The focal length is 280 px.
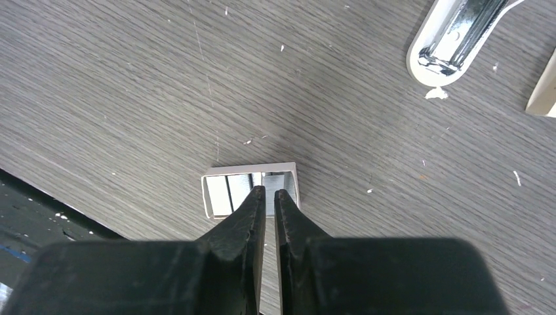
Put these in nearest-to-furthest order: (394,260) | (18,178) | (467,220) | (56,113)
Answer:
(394,260)
(467,220)
(56,113)
(18,178)

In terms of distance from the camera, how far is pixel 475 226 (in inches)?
6.46

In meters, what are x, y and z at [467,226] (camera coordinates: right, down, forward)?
(0.113, 0.039, 0.165)

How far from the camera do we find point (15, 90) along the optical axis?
18.4cm

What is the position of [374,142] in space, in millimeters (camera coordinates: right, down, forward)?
(55, -11, 157)

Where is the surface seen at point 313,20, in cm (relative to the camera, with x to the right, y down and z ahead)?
(2.0, -7.1, 14.2)

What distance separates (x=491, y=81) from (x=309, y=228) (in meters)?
0.122

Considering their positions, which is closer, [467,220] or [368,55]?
[368,55]

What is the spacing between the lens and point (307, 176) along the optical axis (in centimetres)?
17.1

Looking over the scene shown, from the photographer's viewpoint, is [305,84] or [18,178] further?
[18,178]

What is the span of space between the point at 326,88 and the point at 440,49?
0.055 m

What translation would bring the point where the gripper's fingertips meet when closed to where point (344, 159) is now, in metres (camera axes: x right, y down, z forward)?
(0.043, -0.019, 0.014)

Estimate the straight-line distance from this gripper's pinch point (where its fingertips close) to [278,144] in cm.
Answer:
3.3

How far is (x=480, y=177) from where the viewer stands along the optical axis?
0.505ft

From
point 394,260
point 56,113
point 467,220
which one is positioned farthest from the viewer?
point 56,113

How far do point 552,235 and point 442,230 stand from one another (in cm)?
5.7

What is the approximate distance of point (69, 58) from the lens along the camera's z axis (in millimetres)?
170

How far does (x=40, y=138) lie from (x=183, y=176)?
10.6 cm

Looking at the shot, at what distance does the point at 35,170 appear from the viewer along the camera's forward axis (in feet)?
0.671

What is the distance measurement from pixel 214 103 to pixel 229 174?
1.68 inches

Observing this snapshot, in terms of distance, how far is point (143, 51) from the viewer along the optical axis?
0.161 meters

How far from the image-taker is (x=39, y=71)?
17.7 centimetres

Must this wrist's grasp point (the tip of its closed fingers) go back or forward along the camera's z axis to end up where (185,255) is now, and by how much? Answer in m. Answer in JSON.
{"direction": "back", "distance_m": 0.114}

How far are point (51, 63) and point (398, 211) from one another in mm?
231

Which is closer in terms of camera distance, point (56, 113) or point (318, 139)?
point (318, 139)

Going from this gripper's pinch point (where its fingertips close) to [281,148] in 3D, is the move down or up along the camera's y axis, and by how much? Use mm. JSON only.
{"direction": "up", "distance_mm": 25}

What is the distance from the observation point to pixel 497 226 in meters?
0.162
